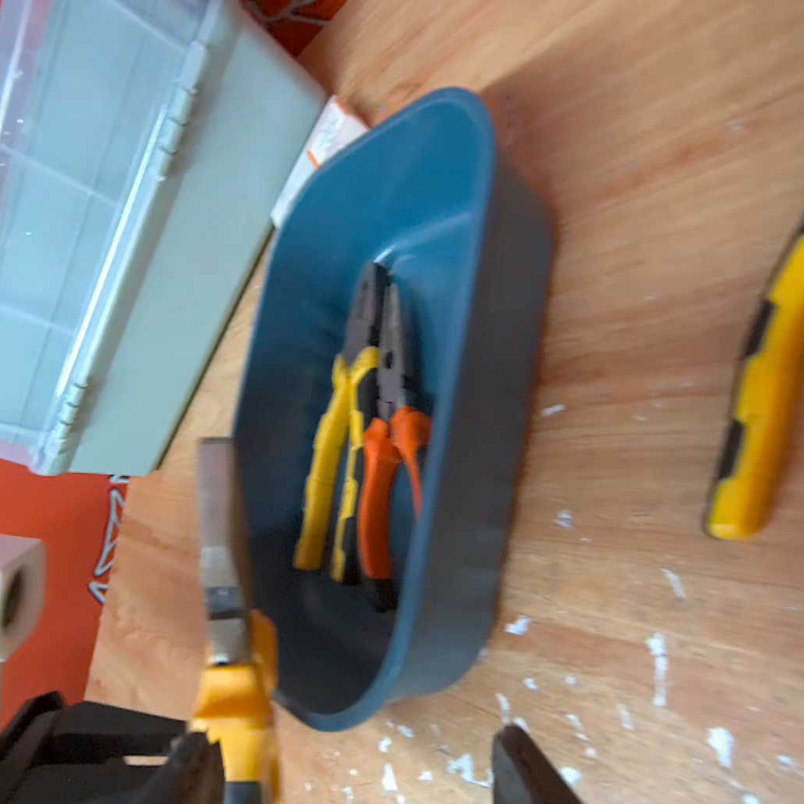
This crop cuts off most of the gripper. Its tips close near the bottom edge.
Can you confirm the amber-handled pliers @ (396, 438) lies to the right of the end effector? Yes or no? Yes
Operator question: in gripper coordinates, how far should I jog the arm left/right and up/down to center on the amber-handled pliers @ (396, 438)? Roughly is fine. 20 mm right; 22 mm down
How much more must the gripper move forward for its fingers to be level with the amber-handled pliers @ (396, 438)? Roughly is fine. Roughly 179 mm
